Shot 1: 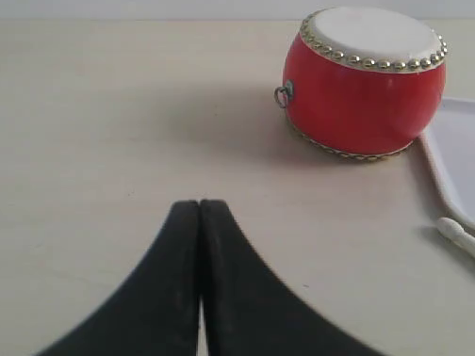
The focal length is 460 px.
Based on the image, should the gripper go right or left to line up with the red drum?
Right.
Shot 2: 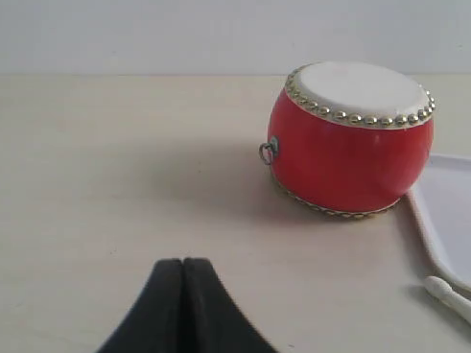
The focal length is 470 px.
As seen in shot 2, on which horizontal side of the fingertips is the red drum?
Right.
